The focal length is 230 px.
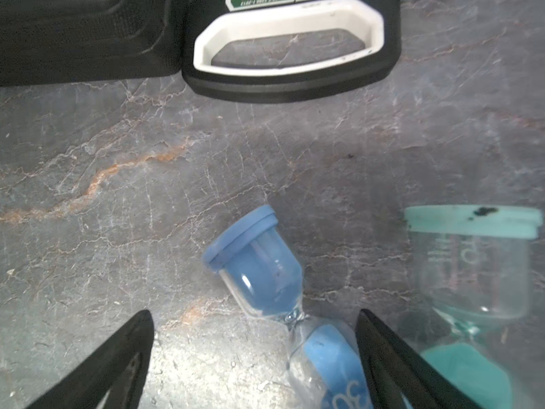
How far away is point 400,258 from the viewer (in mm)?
130

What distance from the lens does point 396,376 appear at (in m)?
0.075

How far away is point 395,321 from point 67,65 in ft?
0.829

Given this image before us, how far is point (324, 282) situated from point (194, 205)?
0.301ft

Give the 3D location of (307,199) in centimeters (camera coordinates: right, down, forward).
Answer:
(2.0, -0.3, 13.9)

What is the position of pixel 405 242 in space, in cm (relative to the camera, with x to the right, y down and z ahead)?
(7.2, 1.9, 13.1)

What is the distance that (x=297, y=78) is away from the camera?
0.132 meters

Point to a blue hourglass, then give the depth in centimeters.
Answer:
(259, 269), 10.7 centimeters

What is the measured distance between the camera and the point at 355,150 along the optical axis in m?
0.138

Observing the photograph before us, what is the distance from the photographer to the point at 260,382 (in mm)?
133

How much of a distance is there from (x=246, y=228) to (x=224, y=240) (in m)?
0.011

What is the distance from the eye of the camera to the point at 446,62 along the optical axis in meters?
0.136

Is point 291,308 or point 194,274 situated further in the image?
point 194,274

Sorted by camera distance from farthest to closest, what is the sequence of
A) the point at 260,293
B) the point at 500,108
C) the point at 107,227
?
the point at 107,227, the point at 500,108, the point at 260,293

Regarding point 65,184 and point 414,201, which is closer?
point 414,201

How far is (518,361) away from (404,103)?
0.132 m

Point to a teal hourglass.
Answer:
(471,269)

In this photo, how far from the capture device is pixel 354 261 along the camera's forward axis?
13.3 cm

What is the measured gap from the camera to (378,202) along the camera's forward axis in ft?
0.440
